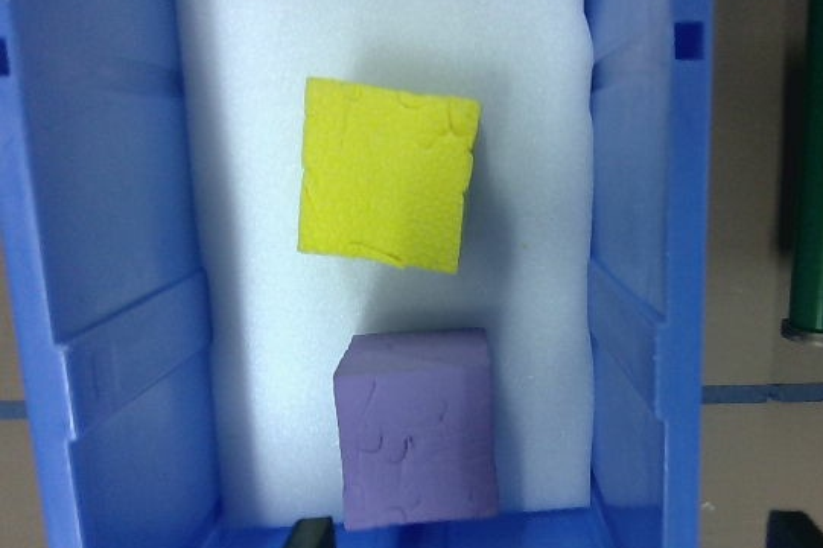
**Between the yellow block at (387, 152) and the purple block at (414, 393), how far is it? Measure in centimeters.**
8.8

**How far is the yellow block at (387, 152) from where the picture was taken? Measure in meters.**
0.242

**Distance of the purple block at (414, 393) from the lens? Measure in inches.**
10.2

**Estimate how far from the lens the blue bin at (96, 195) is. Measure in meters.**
0.232

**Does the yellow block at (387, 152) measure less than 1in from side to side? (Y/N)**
N

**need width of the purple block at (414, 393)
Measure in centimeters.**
5.6

